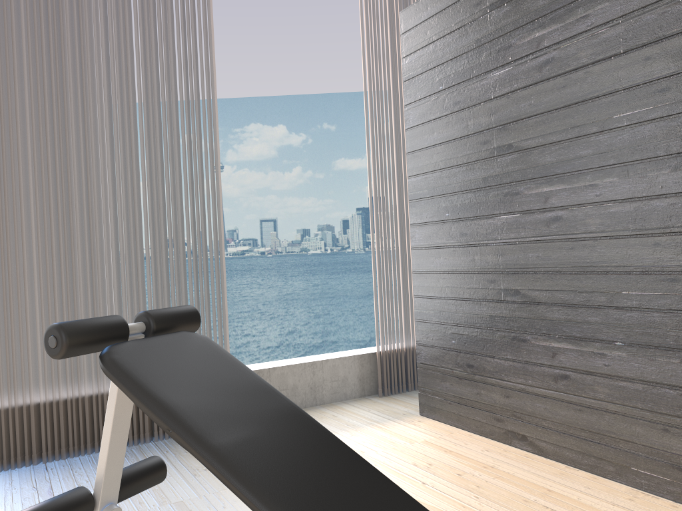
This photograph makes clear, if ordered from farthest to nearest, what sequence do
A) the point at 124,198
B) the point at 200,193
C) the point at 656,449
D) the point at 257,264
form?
the point at 257,264 > the point at 200,193 > the point at 124,198 > the point at 656,449

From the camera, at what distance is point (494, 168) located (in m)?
2.58

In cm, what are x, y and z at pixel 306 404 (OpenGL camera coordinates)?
(-20, -86, -340)

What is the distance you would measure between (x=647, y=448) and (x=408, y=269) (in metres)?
1.90

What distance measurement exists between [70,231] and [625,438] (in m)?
2.49

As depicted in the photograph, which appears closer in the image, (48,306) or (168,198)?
(48,306)

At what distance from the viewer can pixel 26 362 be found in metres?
2.65

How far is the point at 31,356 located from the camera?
264cm

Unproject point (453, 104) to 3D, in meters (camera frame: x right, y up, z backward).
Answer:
(0.53, 0.72, -2.80)

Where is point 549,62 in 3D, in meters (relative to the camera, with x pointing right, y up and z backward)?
(0.81, 0.76, -2.31)

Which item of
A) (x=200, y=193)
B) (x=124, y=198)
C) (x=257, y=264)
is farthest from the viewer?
(x=257, y=264)

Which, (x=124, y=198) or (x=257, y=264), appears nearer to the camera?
(x=124, y=198)

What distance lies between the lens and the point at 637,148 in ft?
6.59

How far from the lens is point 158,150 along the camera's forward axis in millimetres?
2938

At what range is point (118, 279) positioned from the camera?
2.85m

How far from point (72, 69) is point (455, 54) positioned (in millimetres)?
1793

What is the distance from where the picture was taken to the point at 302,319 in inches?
1273

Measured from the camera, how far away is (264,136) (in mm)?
32338

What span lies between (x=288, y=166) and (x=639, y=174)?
30941 mm

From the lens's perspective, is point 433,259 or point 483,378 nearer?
point 483,378

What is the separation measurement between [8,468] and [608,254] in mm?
2634

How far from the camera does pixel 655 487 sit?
200 centimetres

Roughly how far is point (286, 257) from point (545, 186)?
3022 centimetres
